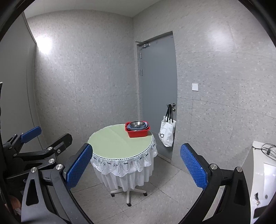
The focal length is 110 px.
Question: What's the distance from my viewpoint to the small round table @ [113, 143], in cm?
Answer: It's about 85.4 cm away.

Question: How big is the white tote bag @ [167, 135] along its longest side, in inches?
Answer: It's 24.3 in long.

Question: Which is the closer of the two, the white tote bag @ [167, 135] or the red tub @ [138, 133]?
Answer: The red tub is nearer the lens.

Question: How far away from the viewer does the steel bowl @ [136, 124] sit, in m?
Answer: About 1.003 m from the camera.

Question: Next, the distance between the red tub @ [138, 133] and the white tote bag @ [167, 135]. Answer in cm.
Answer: I get 72.2 cm.

